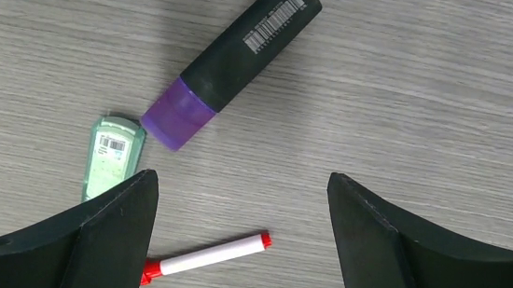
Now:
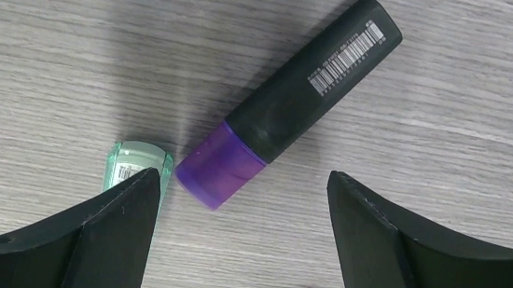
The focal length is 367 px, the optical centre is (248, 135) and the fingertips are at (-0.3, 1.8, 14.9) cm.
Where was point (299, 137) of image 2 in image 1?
[243, 91]
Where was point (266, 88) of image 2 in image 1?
[211, 48]
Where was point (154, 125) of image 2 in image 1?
[126, 82]
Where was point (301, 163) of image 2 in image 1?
[249, 115]
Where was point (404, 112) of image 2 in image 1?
[333, 70]
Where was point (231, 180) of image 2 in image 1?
[186, 125]
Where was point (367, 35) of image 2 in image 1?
[290, 3]
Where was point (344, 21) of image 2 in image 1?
out of view
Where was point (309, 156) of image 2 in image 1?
[255, 109]
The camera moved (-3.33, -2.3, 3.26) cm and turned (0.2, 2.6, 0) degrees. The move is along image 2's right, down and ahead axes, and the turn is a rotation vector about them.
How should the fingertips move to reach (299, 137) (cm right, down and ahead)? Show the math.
Match in image 1: (243, 91)
Lens distortion: small
Without the rotation = (243, 91) rotated by (-0.2, -2.6, 0) degrees = (226, 92)
Disparity in x = 226 - 299 = -73 px
Pixels from centre = 226 - 248 = -22 px
Depth = (focal length * move right - pixels from centre * move ahead) / disparity = (367 * (-3.33) - (-22) * 3.26) / (-73) = (-1222.11 - (-71.72)) / (-73) = -1150.39 / (-73) = 15.8 cm
Right of the camera = (x - centre x) * depth / focal length = (299 - 248) * 15.8 / 367 = 2.2 cm
Down from the camera = (y - centre y) * depth / focal length = (137 - 135) * 15.8 / 367 = 0.1 cm
From the fingertips = (right, down, depth) - fingertips = (2.2, 0.1, 15.8) - (-0.3, 1.8, 14.9) = (2.5, -1.7, 0.9) cm
Between the fingers? no
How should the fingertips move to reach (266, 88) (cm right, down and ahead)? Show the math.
Match in image 1: (211, 48)
Lens distortion: small
Without the rotation = (211, 48) rotated by (-0.2, -2.6, 0) degrees = (194, 49)
Disparity in x = 194 - 266 = -72 px
Pixels from centre = 194 - 248 = -54 px
Depth = (focal length * move right - pixels from centre * move ahead) / disparity = (367 * (-3.33) - (-54) * 3.26) / (-72) = (-1222.11 - (-176.04)) / (-72) = -1046.07 / (-72) = 14.5 cm
Right of the camera = (x - centre x) * depth / focal length = (266 - 248) * 14.5 / 367 = 0.7 cm
Down from the camera = (y - centre y) * depth / focal length = (88 - 135) * 14.5 / 367 = -1.9 cm
From the fingertips = (right, down, depth) - fingertips = (0.7, -1.9, 14.5) - (-0.3, 1.8, 14.9) = (1.0, -3.7, -0.4) cm
Between the fingers? no
